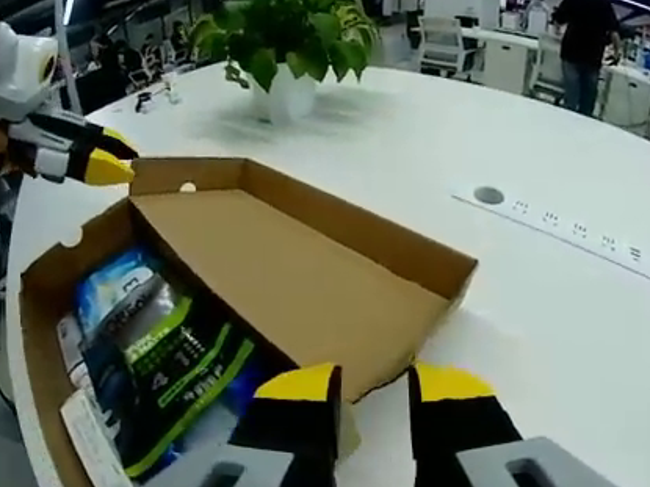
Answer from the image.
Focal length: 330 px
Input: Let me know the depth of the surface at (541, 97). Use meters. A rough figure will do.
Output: 2.28
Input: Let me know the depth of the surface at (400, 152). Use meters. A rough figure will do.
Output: 0.49
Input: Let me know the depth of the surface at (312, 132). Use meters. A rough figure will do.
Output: 0.59
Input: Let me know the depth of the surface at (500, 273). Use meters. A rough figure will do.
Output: 0.29
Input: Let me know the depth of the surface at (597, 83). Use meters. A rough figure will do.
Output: 1.63
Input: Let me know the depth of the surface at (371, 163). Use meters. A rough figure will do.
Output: 0.47
